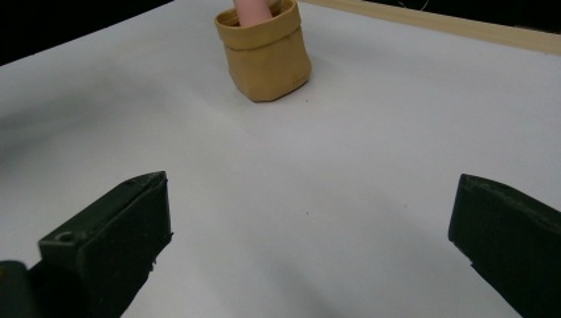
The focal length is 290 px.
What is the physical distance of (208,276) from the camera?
0.177m

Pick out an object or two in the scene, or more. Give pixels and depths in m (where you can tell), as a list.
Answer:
- pink handle [256,7]
- holder [267,56]: 0.258 m

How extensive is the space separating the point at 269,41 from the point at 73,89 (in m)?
0.298

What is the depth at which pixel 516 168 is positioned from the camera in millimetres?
191

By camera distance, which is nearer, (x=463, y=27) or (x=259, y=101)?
(x=259, y=101)

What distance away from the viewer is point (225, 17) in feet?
0.899

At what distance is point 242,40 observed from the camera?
24.5 cm

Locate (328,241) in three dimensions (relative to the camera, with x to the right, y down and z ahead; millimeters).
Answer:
(30, 52, 179)

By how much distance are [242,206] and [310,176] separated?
54 mm

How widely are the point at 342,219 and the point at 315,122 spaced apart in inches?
3.96

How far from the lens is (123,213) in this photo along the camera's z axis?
0.214 ft

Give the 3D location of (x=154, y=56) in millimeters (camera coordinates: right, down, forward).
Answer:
(-182, -148, 414)

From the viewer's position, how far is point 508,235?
68 mm

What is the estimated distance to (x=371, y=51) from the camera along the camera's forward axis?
33.0 centimetres

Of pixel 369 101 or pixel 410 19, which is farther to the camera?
pixel 410 19

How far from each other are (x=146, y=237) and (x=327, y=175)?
0.158 metres

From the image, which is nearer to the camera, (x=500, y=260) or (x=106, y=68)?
(x=500, y=260)

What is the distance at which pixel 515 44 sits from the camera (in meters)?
0.297
